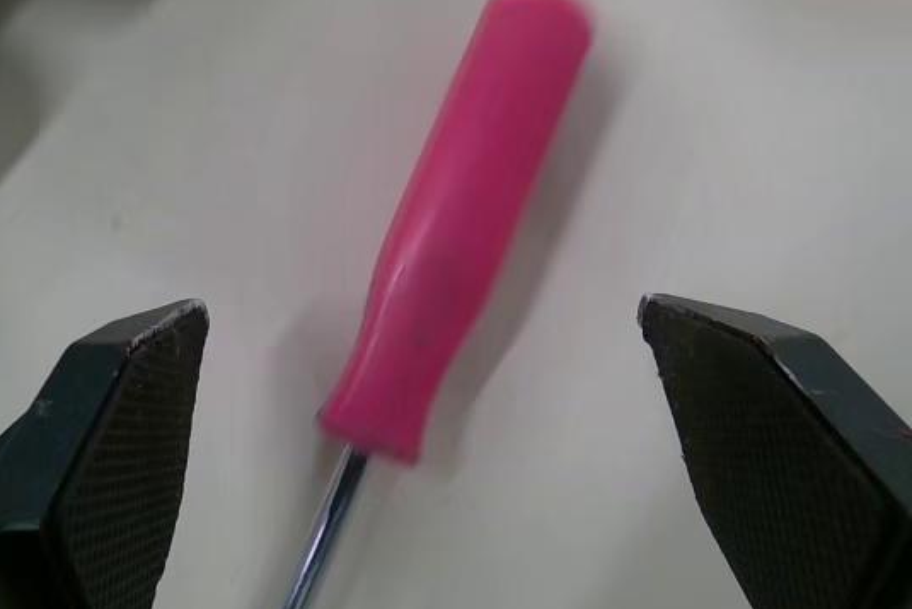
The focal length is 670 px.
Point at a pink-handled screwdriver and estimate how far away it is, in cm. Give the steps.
Position in the image: (467, 215)
Opposite edges: (366, 311), (457, 349)
Apparent size = sqrt((457 - 366)^2 + (349 - 311)^2) = 99 px
Actual size: about 1.6 cm
Depth = focal length * actual size / apparent size = 670 * 1.6 / 99 = 10.8 cm
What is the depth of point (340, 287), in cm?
11.9
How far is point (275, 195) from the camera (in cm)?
12.0
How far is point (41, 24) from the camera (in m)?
0.120
